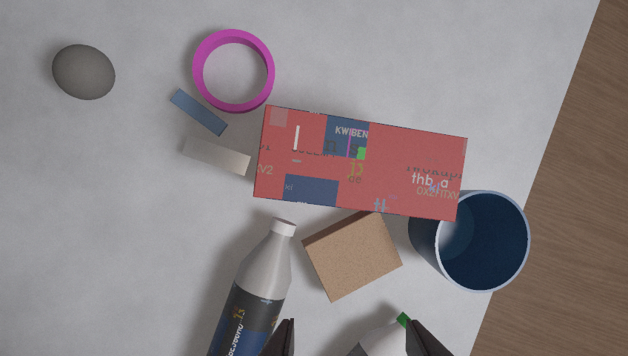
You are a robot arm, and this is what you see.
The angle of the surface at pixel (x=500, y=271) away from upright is 5 degrees.
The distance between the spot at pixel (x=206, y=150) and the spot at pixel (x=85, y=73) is 13.9 cm.
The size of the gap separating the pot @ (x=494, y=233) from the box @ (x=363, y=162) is 1.5 cm.
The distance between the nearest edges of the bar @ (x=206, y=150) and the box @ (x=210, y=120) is 1.0 cm.
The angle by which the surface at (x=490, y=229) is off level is 83 degrees.
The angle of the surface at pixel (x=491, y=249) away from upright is 6 degrees.
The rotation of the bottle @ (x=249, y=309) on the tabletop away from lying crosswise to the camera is 70 degrees.
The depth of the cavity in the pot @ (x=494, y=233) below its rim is 8.7 cm.
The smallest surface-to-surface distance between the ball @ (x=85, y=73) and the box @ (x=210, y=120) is 5.8 cm.
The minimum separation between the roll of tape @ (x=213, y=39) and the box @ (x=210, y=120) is 0.7 cm.
